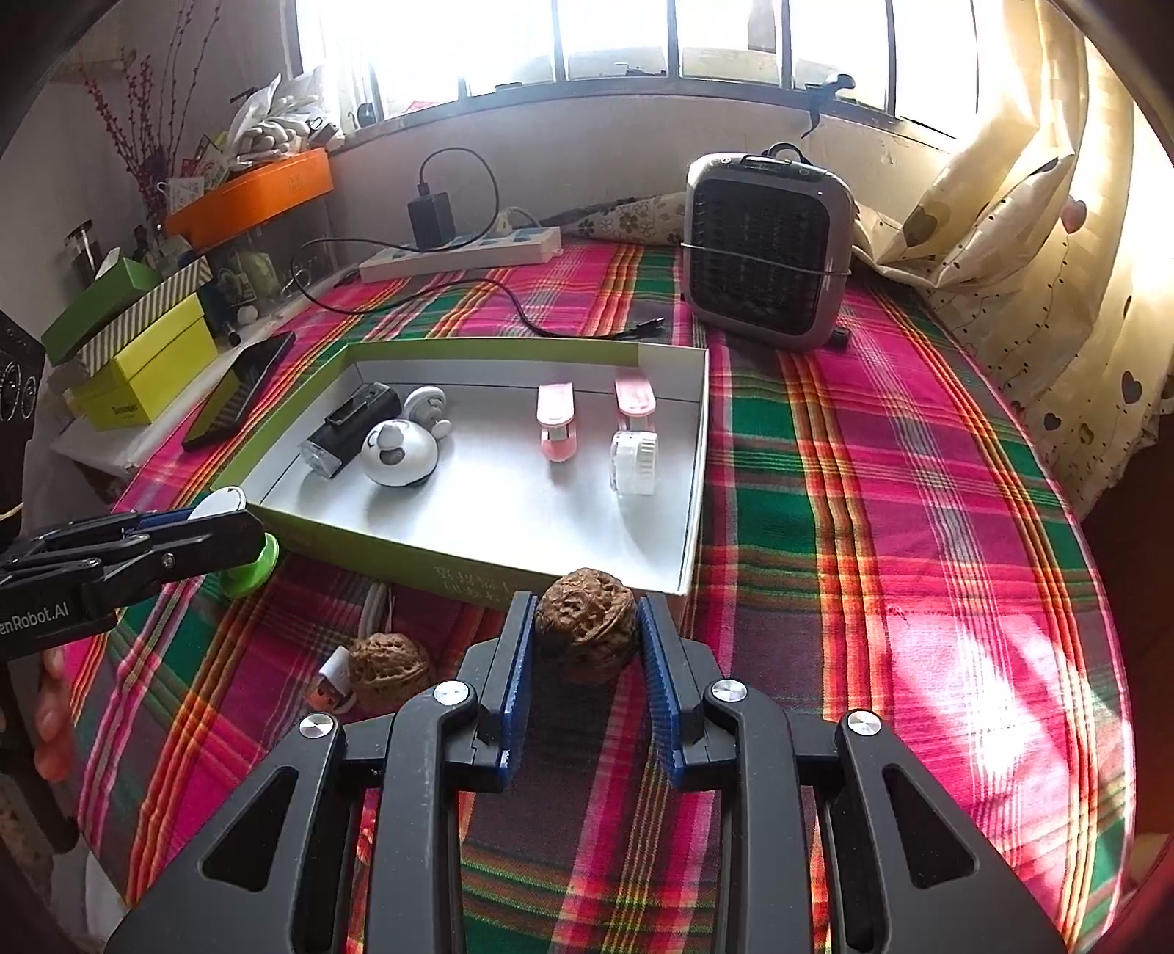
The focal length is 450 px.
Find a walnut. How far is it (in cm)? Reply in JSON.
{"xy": [585, 624], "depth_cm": 10.2}
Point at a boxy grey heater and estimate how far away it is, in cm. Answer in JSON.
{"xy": [768, 227], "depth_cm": 23.4}
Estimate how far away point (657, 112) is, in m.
0.395
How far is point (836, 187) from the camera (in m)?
0.196
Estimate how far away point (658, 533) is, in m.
0.189
